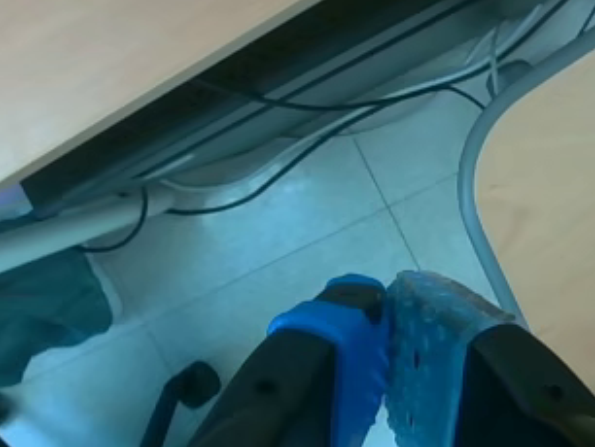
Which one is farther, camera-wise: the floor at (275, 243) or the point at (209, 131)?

the floor at (275, 243)

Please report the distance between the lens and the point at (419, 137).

108.3 cm

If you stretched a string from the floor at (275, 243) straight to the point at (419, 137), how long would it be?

26.4 cm

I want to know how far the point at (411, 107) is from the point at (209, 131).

52.7 cm

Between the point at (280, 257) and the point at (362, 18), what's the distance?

65.8 cm

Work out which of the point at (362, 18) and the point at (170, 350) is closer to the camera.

the point at (362, 18)

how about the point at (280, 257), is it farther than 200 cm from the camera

no

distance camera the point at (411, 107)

107.8 cm

